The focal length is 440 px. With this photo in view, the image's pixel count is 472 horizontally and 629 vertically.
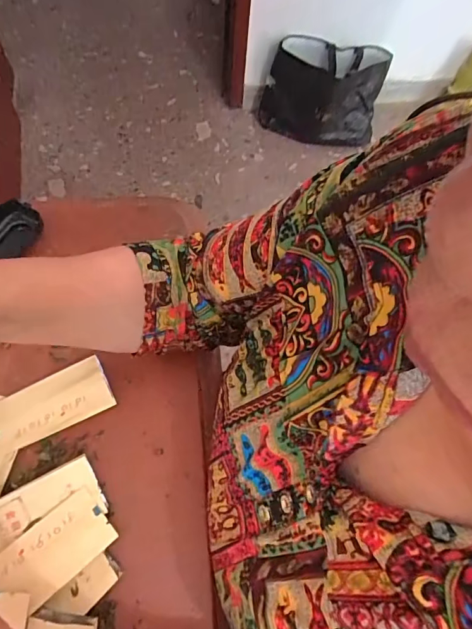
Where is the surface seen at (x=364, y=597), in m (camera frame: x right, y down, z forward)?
(0.060, 0.133, 0.208)

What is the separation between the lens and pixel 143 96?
1568 millimetres

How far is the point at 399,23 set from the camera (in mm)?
1250

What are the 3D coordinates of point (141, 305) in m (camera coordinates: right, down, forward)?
(-0.075, -0.008, 0.349)

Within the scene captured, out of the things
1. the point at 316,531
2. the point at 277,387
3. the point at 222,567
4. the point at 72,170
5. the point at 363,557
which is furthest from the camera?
the point at 72,170

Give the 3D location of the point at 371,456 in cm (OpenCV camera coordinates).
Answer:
(6.8, 7.2, 22.2)

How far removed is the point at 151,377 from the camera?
43.1cm

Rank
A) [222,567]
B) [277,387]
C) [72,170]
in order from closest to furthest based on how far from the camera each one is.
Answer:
[277,387] < [222,567] < [72,170]

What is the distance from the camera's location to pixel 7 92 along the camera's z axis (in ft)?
4.582

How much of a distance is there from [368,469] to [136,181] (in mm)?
1346

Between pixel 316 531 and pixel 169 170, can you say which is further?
pixel 169 170

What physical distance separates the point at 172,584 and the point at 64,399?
186mm

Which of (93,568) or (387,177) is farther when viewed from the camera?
(93,568)

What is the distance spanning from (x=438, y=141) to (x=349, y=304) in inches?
3.63

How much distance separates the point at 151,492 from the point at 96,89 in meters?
1.531

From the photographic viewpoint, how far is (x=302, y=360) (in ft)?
0.866

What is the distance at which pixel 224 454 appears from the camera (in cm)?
33.6

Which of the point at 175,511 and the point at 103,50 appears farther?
the point at 103,50

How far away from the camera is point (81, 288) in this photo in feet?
0.985

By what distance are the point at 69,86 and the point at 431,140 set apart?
161.4cm

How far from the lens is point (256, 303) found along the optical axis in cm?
32.0

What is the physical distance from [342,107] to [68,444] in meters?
1.319

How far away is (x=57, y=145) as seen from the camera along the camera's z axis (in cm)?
145.0
